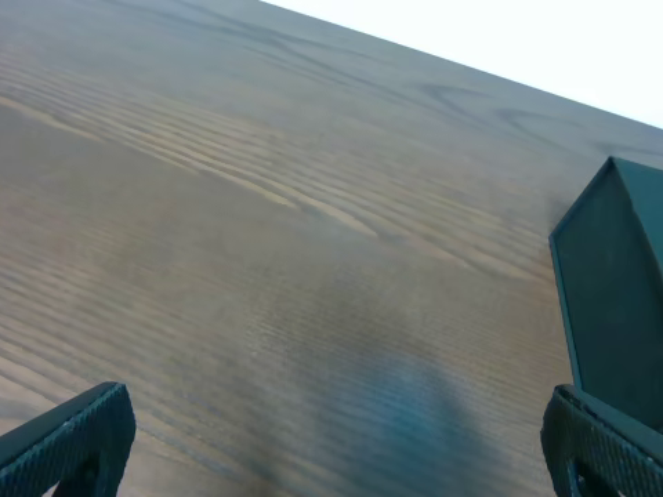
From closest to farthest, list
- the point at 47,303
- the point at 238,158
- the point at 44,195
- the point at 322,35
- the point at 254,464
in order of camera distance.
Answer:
the point at 254,464 → the point at 47,303 → the point at 44,195 → the point at 238,158 → the point at 322,35

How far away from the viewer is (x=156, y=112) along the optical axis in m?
0.37

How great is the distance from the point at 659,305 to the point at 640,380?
0.04 m

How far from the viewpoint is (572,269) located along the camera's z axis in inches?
12.21

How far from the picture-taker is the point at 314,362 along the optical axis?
9.69 inches

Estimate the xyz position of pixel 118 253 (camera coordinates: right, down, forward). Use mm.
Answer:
(-128, 3, 270)

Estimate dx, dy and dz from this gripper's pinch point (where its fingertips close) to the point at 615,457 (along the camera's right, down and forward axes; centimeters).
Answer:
(4.6, 0.0, -2.3)

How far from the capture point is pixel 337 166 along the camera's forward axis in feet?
1.21

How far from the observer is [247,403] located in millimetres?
224

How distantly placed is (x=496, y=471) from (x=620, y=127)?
47.1 cm

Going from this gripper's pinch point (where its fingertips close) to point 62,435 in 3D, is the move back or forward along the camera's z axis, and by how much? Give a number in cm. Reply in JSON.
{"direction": "back", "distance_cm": 2.2}

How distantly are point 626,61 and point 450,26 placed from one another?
8.12 inches

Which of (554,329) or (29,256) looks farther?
(554,329)

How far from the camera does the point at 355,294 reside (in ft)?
0.93

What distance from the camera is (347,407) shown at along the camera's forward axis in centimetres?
23.2

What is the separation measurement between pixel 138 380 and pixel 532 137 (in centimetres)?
43.1

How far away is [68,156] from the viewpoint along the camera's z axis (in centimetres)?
31.7

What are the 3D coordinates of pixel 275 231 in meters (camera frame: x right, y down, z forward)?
(-0.038, -0.012, 0.307)

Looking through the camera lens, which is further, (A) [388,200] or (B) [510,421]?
(A) [388,200]

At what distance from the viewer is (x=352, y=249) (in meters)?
0.31

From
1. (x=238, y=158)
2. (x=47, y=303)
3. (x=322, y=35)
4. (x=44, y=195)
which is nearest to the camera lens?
(x=47, y=303)

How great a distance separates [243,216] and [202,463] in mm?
161

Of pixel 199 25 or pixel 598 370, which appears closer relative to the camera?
pixel 598 370

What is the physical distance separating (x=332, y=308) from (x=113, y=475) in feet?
0.62

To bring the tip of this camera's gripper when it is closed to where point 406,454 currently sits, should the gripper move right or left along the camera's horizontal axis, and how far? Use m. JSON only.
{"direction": "right", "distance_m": 0.038}

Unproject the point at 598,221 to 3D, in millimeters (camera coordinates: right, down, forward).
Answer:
(176, -18, 292)

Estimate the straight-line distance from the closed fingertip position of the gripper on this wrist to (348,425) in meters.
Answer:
0.14
